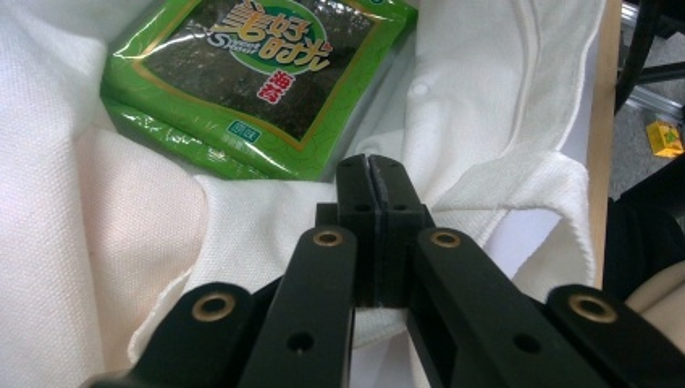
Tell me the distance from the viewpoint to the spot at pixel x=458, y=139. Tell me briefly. Estimated at 5.8 inches.
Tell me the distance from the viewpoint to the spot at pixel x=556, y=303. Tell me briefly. Estimated at 2.4 inches.
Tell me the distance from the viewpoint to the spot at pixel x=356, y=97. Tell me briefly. Estimated at 6.6 inches.
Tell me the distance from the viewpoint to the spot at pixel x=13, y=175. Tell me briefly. Estimated at 3.4 inches.
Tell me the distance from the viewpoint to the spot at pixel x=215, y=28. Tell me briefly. Estimated at 6.6 inches.
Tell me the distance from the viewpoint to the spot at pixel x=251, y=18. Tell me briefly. Estimated at 6.9 inches.
